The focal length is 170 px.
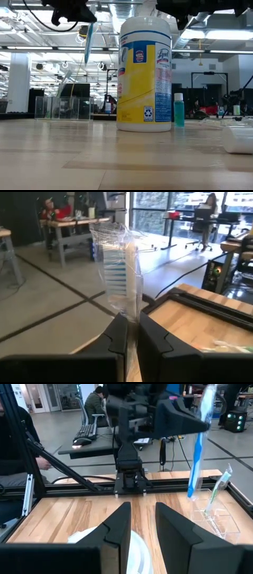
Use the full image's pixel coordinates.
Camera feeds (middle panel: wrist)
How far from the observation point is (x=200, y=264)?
3.438 metres

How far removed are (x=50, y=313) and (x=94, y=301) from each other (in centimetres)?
57.9

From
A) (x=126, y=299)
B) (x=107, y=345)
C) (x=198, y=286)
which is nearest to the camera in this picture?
(x=107, y=345)

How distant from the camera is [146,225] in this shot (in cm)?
524.0

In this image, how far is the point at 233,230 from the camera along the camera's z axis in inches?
135.88

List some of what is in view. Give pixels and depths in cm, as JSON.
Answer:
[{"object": "wrapped toothbrush", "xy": [120, 271], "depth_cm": 8.3}]

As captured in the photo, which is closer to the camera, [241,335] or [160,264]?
[241,335]

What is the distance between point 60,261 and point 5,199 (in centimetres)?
191.3

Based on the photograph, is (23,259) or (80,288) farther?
(23,259)

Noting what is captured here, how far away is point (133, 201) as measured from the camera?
5263mm

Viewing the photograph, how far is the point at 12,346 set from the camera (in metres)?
1.576

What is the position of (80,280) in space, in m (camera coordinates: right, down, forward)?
(-0.788, -0.103, 2.861)

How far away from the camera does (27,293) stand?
247.0cm

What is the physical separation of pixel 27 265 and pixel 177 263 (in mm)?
3132

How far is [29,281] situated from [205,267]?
319.1cm

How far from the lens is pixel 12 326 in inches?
72.09

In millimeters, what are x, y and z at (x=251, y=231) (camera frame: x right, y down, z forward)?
(1191, -528, 1699)

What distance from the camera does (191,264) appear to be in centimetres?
344.6
